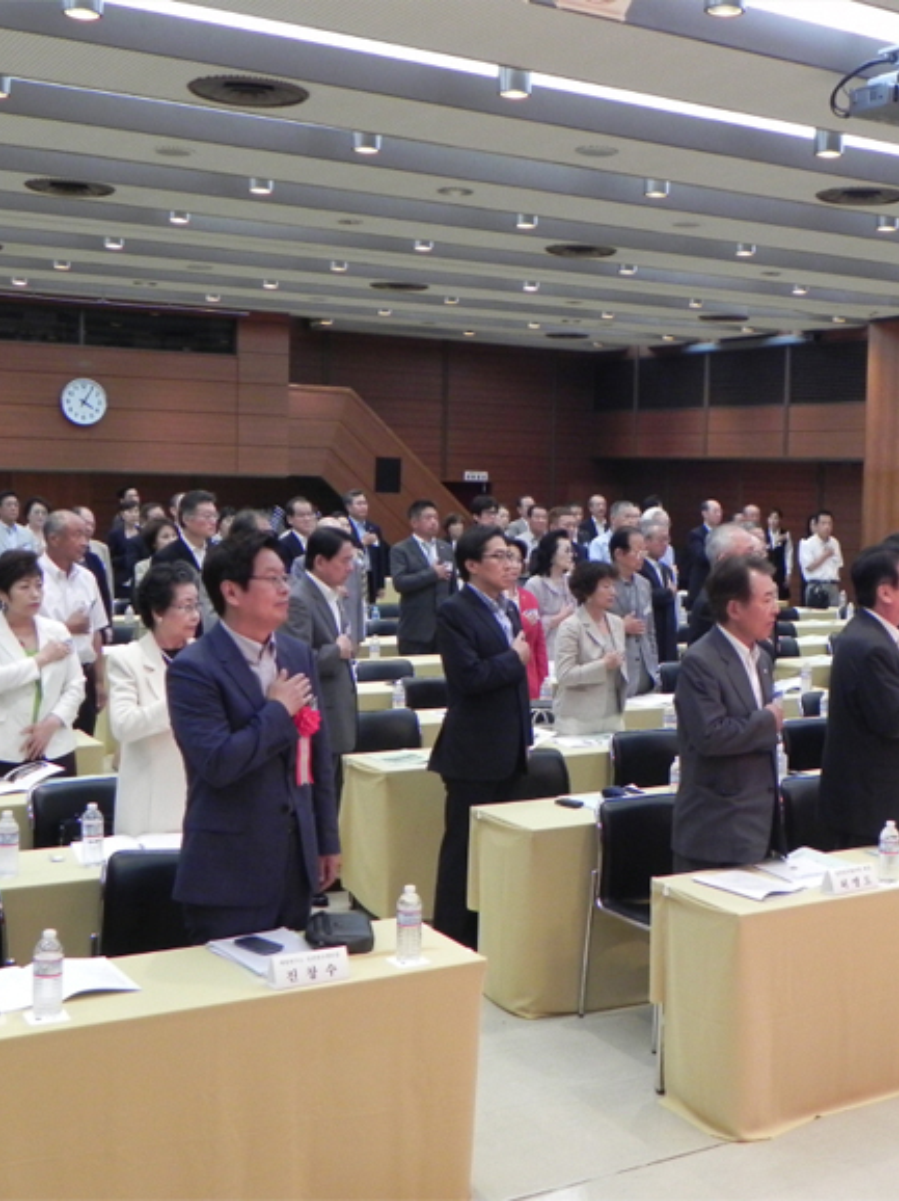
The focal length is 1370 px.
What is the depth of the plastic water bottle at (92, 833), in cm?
394.3
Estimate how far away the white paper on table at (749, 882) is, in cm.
374.2
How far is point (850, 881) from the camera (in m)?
3.72
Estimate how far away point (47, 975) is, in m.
2.68
